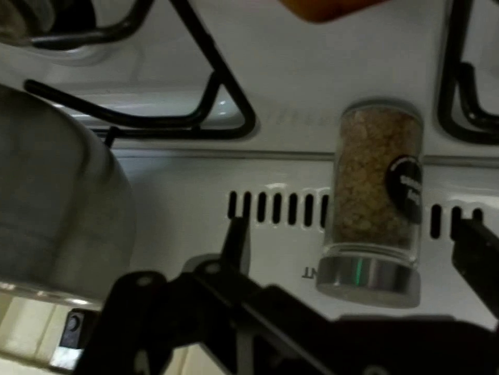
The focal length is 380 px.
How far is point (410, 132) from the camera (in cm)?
18.7
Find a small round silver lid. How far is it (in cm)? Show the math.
Pixel: (365, 280)
Opposite edges: (317, 272), (419, 289)
Size in the image = √((419 − 317)² + (289 − 272)²) = 103 px
True size ≈ 4.8 cm
Distance from the camera = focal length × true size ÷ size in the image = 380 × 4.8 ÷ 103 = 17.7 cm
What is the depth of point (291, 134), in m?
0.234
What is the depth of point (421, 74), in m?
0.170
